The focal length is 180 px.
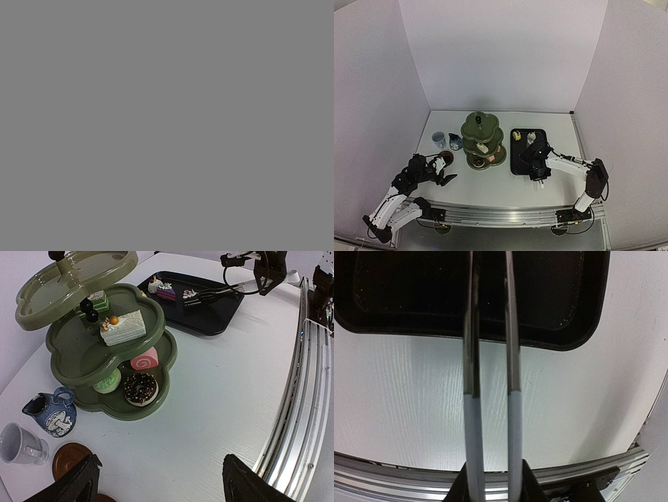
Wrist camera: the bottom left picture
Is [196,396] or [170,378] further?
[170,378]

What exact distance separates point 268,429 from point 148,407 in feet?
0.779

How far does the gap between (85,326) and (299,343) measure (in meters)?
0.516

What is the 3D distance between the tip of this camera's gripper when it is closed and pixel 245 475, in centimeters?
4.7

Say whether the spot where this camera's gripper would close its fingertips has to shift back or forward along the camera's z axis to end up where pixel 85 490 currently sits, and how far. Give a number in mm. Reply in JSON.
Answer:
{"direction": "back", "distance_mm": 17}

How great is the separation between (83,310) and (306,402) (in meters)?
0.458

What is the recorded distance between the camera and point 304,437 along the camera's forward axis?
248 millimetres

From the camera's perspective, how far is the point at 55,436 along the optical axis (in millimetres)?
328

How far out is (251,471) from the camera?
70 millimetres

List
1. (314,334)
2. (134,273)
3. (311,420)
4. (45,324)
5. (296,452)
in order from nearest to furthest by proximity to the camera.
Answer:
(45,324)
(296,452)
(311,420)
(314,334)
(134,273)

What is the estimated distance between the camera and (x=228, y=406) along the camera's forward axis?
32.6 centimetres

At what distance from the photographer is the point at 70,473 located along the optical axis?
6.7 cm

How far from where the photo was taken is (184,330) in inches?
17.57

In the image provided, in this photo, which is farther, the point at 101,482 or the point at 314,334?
the point at 314,334

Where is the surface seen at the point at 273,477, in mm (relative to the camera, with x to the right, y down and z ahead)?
(193, 180, 229)

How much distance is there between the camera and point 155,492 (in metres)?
0.260

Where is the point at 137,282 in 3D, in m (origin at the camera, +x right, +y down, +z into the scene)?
(-0.094, -0.352, 0.625)

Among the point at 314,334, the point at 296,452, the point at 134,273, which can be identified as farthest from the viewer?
the point at 134,273

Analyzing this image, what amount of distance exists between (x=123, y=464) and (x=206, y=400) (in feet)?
0.656

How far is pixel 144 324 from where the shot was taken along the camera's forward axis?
0.262 m

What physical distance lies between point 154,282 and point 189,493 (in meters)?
0.590

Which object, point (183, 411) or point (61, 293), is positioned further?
point (183, 411)

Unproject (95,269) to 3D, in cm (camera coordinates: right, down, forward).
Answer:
(-8.8, -13.7, 19.7)

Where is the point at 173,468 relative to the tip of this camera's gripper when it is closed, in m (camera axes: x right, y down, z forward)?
(0.019, 0.114, 0.187)

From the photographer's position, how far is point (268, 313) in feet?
1.459

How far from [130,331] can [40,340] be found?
490 mm

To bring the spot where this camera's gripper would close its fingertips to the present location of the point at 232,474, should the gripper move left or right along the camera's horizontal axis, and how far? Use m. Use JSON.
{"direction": "right", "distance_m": 0.037}
